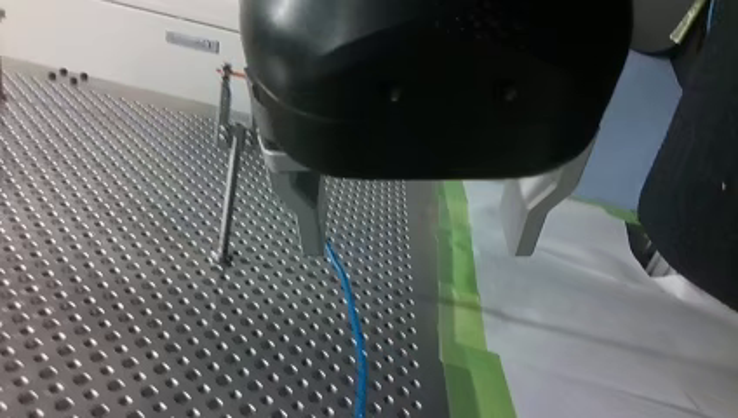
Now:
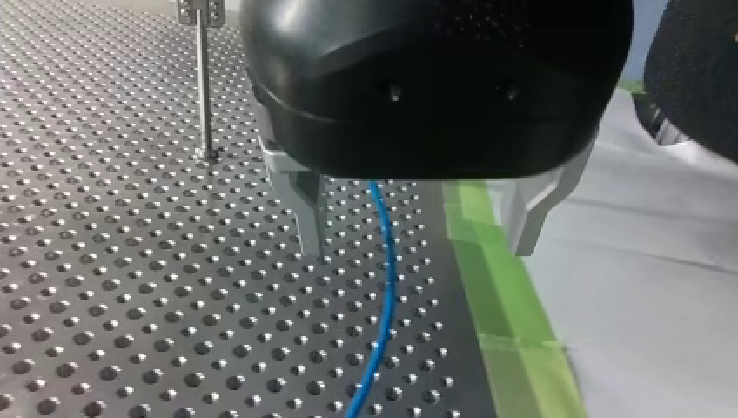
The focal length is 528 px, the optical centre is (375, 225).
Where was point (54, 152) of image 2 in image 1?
[81, 245]
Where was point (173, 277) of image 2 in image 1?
[176, 382]
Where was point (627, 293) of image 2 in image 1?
out of view
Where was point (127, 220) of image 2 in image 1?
[141, 319]
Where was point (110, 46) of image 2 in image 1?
[144, 142]
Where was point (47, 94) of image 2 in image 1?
[82, 187]
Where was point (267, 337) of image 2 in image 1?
out of view
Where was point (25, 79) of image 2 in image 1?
[63, 170]
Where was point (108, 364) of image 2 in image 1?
out of view
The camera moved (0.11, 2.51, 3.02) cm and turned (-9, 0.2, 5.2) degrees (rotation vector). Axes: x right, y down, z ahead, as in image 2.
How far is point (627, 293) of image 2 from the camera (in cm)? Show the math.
In image 1: out of view, so can't triangulate
Estimated depth ≈ 37.7 cm
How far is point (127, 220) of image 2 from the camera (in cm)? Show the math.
In image 1: (141, 319)
Lens distortion: small
Without the rotation = (141, 319) rotated by (9, -0.2, -5.2) degrees = (149, 256)
Disparity in y = 256 - 220 = 36 px
Pixels from centre = 256 - 225 = 31 px
Depth = (focal length * move down - pixels from centre * move ahead) / disparity = (528 * 2.51 - 31 * 3.02) / 36 = (1325.28 - 93.62) / 36 = 1231.66 / 36 = 34.2 cm
